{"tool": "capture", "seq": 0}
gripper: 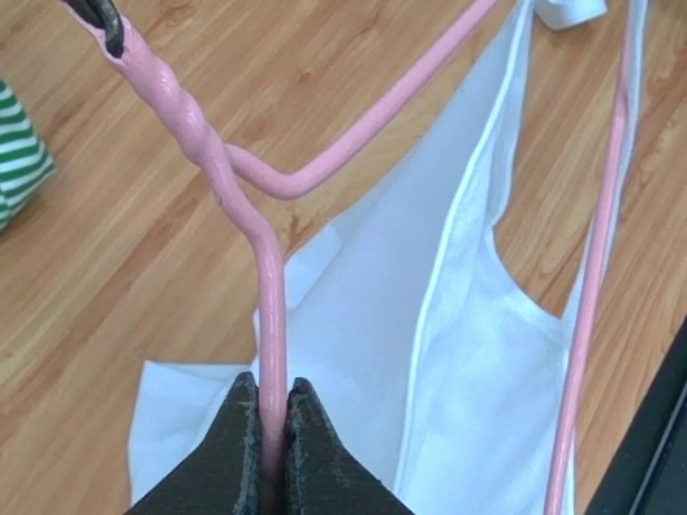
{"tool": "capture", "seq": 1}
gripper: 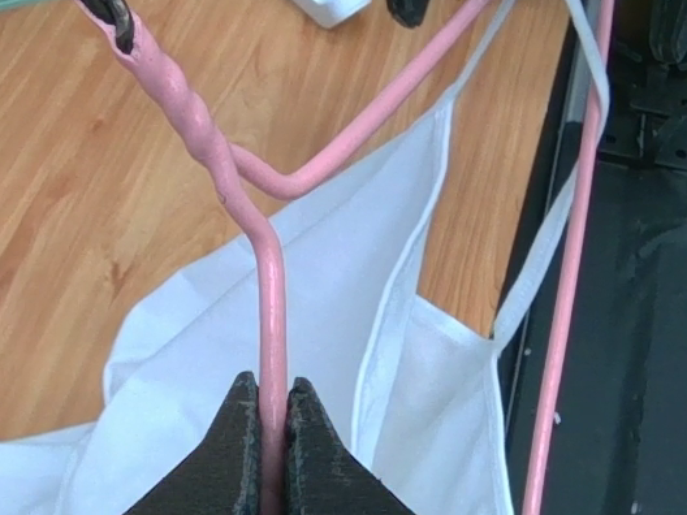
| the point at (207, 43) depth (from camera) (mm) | 556 |
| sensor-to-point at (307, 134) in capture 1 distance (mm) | 519 |
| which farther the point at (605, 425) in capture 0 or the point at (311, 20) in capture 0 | point at (311, 20) in capture 0 |
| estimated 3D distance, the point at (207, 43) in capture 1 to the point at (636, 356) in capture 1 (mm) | 327 |
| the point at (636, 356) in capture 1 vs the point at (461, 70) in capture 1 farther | point at (461, 70) in capture 1 |
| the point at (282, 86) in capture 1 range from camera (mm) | 539 |
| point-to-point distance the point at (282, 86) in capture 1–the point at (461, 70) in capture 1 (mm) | 114 |
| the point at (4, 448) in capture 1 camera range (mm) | 406 |
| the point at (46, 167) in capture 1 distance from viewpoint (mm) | 501 |
